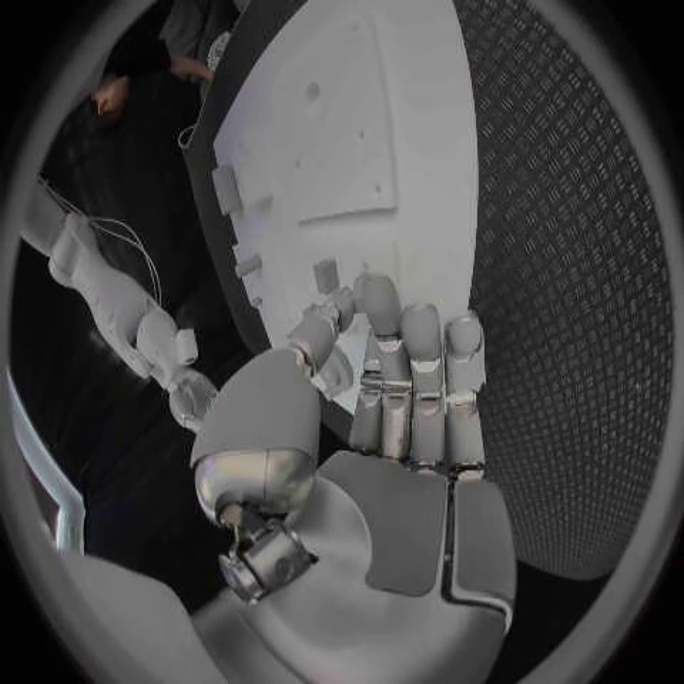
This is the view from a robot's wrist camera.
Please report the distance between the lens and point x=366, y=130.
approx. 0.093 metres

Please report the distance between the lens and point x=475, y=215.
approx. 0.087 metres

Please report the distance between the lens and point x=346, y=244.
approx. 0.156 metres

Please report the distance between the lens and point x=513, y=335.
approx. 0.099 metres

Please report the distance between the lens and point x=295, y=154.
approx. 0.138 metres

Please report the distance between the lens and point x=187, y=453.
approx. 0.741 metres

